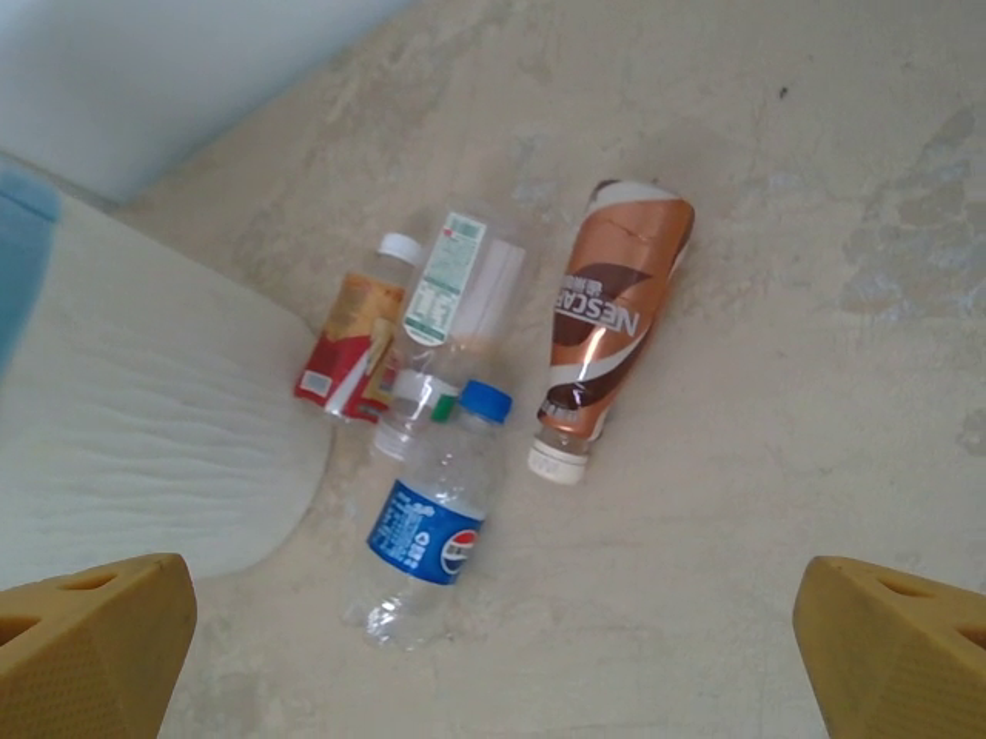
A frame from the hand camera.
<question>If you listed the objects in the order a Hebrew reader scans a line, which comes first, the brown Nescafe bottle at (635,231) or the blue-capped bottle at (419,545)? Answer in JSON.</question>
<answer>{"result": "the brown Nescafe bottle"}</answer>
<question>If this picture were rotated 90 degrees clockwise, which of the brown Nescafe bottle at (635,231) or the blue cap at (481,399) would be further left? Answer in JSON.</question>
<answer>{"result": "the blue cap"}</answer>
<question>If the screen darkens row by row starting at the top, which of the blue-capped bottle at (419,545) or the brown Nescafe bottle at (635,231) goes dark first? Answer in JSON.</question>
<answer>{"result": "the brown Nescafe bottle"}</answer>
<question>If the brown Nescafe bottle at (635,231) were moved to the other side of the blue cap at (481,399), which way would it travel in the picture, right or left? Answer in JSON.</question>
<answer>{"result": "left"}</answer>
